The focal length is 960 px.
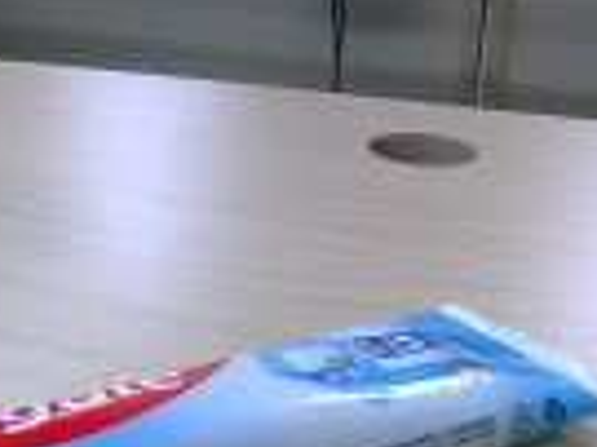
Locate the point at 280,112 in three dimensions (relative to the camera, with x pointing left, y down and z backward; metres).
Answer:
(0.011, -0.058, -0.501)

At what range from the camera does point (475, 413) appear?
224 millimetres

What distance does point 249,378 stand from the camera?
206 mm

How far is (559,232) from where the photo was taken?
1.215 ft

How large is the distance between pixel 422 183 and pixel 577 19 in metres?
1.109

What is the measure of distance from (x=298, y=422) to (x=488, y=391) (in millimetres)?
52

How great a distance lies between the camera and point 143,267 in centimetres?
32.0

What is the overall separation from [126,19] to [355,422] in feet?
4.744

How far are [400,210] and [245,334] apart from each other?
11.9cm

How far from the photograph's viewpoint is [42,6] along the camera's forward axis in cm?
159.6

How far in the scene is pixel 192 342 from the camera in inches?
10.86

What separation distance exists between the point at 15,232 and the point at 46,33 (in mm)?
1357

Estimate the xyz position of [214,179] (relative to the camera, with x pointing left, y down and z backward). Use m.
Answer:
(0.036, -0.019, -0.403)

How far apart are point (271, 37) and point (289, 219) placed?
119.1 centimetres

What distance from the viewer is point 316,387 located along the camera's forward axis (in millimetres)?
211

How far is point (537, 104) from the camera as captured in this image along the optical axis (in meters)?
1.490

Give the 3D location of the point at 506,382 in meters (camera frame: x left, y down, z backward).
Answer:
(-0.047, 0.036, -0.234)

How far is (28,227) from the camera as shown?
347 mm
